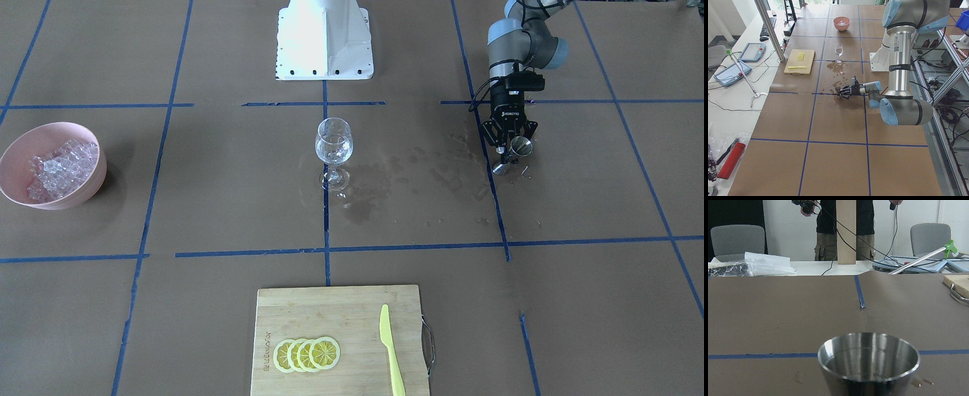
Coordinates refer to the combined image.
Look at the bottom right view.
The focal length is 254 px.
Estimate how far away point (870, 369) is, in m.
0.214
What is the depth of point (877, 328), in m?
0.406
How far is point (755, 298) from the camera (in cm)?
54.5
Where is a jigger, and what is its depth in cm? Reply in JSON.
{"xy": [869, 375], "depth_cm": 21.3}
